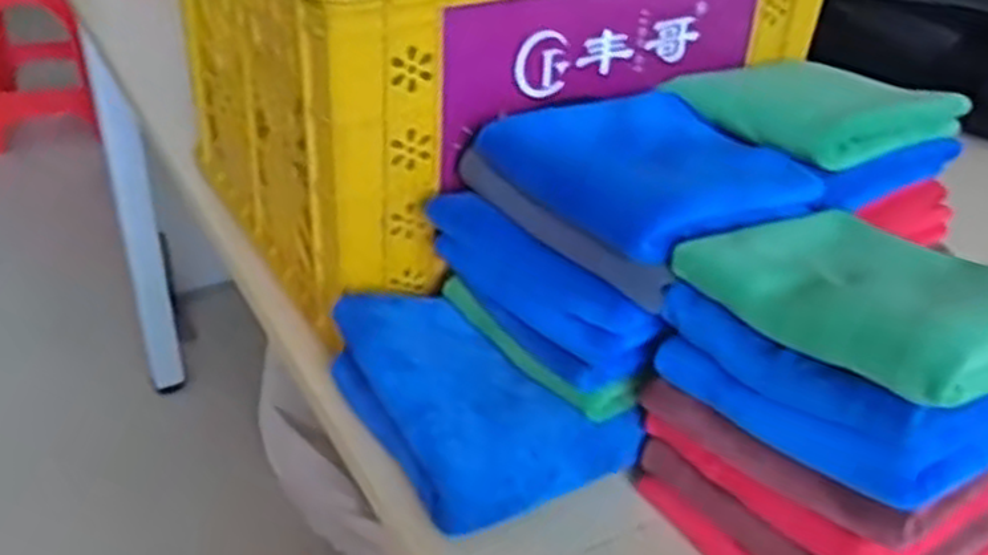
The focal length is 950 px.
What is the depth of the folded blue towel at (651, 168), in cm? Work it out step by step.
Opposite edges: (474, 139), (825, 190)
Physical size: about 22.7 cm
Apparent size = sqrt((825 - 474)^2 + (190 - 139)^2) = 355 px
Distance = focal length * physical size / apparent size = 950 * 22.7 / 355 = 60.7 cm
